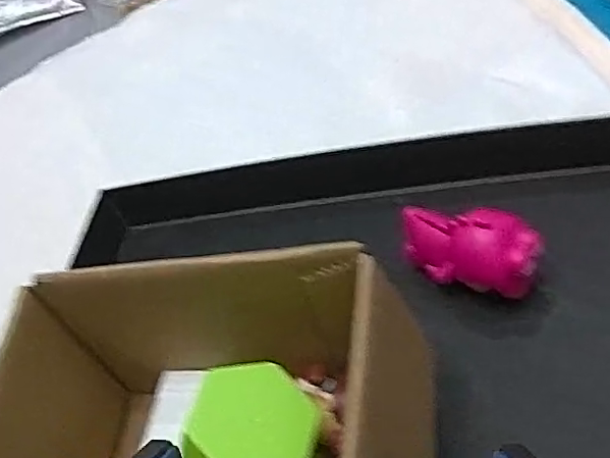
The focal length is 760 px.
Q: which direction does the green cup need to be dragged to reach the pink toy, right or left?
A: right
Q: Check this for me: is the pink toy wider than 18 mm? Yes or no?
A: Yes.
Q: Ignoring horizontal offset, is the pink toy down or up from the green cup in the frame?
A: up
